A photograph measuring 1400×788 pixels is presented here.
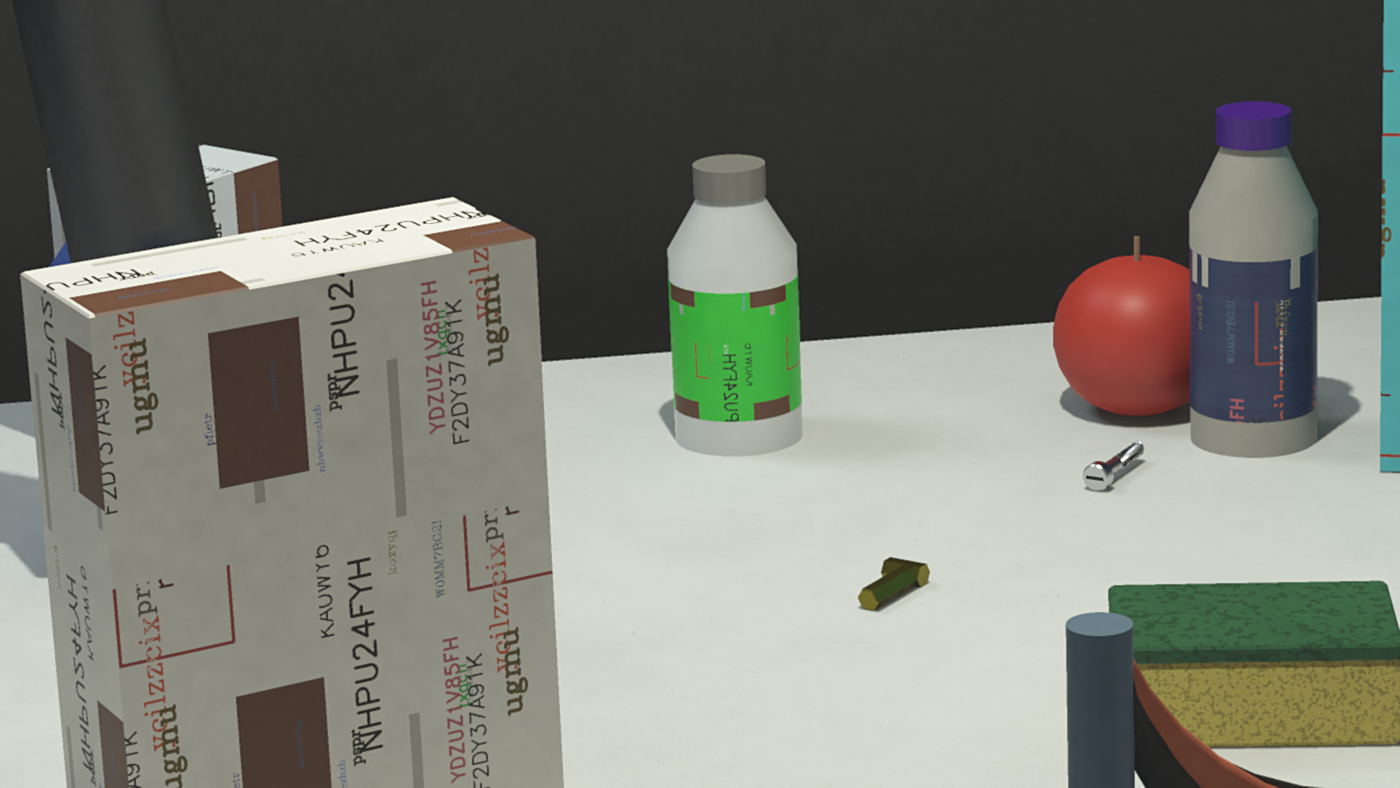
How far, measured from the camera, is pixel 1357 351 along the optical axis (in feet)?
6.17

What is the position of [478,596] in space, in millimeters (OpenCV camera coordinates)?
(-71, 65, 1370)

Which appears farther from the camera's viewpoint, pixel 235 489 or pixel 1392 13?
pixel 1392 13

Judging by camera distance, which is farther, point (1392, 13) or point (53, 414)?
point (1392, 13)

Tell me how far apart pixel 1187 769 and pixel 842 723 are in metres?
0.56

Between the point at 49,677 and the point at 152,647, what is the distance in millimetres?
254

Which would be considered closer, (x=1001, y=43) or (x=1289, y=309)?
(x=1289, y=309)

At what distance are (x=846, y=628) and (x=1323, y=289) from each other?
1.870ft

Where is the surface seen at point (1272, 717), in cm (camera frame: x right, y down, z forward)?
(19.4, 10.9, 145.0)

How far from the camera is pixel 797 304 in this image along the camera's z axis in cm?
177.7

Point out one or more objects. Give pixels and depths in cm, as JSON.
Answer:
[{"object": "bottle", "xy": [1253, 292], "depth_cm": 172.6}, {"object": "bolt", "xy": [1105, 471], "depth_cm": 171.0}]

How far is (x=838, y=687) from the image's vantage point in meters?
1.52

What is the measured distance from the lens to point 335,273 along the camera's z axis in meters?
1.32

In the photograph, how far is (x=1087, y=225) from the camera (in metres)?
2.05

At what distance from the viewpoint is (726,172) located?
1751 mm

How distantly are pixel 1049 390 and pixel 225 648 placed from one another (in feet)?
1.96

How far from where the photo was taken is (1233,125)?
1719 millimetres

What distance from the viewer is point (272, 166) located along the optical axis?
1.78 m
